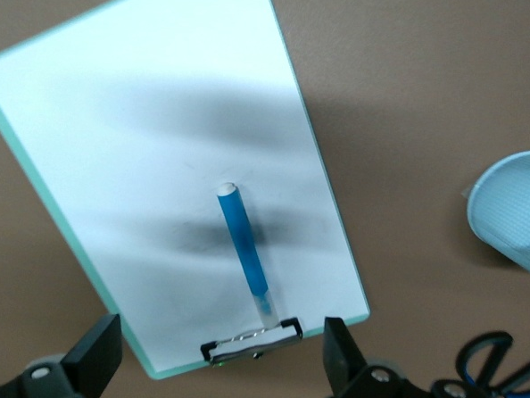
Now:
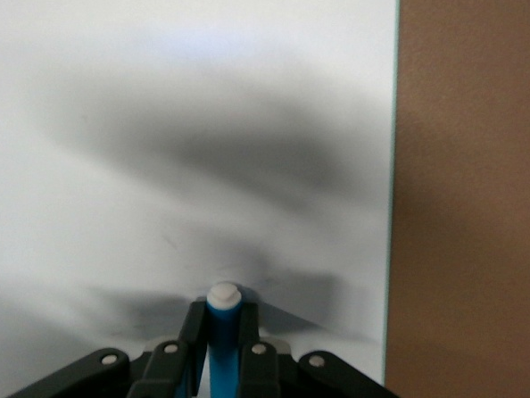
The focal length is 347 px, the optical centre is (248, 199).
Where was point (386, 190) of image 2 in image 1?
[298, 97]
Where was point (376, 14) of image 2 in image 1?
[258, 3]
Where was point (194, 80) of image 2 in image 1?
[174, 70]
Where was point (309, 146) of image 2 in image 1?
[247, 86]
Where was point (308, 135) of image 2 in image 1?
[244, 80]
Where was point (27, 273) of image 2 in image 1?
[115, 211]
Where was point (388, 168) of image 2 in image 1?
[295, 84]
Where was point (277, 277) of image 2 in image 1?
[255, 168]
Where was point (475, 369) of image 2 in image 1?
[390, 191]
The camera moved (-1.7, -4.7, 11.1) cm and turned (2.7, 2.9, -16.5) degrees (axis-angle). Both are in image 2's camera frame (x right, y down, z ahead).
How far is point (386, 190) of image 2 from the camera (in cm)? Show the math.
Same point in image 1: (298, 97)
Lens distortion: small
Without the rotation = (298, 97) rotated by (-2.7, -2.9, 16.5) degrees = (304, 131)
Parallax in x = 304 - 386 = -82 px
Pixels from centre = 304 - 248 = 56 px
Depth = (focal length · move right - pixels from centre · move ahead) / parallax = (347 · (-1.7) - 56 · 11.1) / (-82) = (-589.9 - 621.6) / (-82) = -1211.5 / (-82) = 14.8 cm
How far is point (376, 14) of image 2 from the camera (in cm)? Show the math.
Same point in image 1: (258, 3)
Lens distortion: small
Without the rotation = (258, 3) rotated by (-2.7, -2.9, 16.5) degrees = (292, 33)
Parallax in x = 292 - 376 = -84 px
Pixels from centre = 292 - 248 = 44 px
Depth = (focal length · move right - pixels from centre · move ahead) / parallax = (347 · (-1.7) - 44 · 11.1) / (-84) = (-589.9 - 488.4) / (-84) = -1078.3 / (-84) = 12.8 cm
